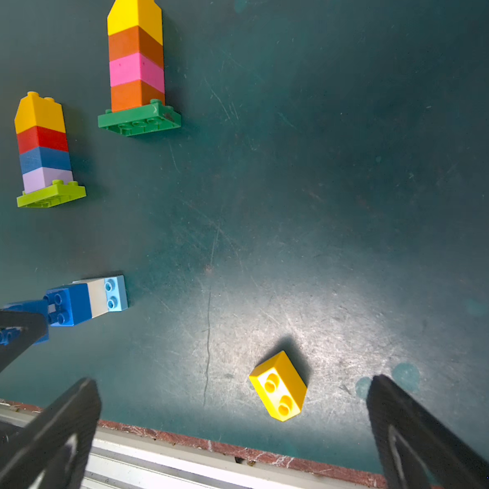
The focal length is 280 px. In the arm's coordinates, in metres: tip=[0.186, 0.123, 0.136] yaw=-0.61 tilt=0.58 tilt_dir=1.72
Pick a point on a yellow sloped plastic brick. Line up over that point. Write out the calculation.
Yellow sloped plastic brick: at (40, 111)
Spot straight below the gripper: (298, 301)
Offset right in the picture ≈ -0.251 m
Offset up in the picture ≈ 0.156 m
Picture right, in the arm's axes = (cos(yaw), sin(yaw)) = (cos(-0.61), sin(-0.61)) = (0.820, -0.573)
Picture up, in the arm's axes = (-sin(yaw), cos(yaw)) = (0.573, 0.820)
Move = offset right × picture right + offset up × picture up = -0.251 × (0.820, -0.573) + 0.156 × (0.573, 0.820) = (-0.116, 0.272) m
Goal = tip + move = (0.186, 0.123) + (-0.116, 0.272) = (0.070, 0.395) m
Distance to move = √((-0.116)² + 0.272²) = 0.296 m
Lined up to begin with (within 0.02 m)? 0.296 ≥ 0.02, so no
